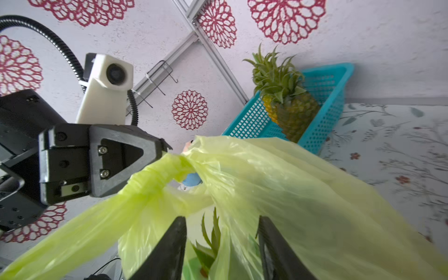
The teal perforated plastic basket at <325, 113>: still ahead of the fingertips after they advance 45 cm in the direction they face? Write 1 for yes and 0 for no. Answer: 0
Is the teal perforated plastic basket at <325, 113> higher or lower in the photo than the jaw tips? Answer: higher
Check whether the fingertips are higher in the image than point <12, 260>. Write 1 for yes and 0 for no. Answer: 1
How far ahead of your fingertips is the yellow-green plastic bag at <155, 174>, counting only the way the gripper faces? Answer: ~2.7 cm
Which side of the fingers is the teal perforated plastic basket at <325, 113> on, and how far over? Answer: 19.4 cm to the right
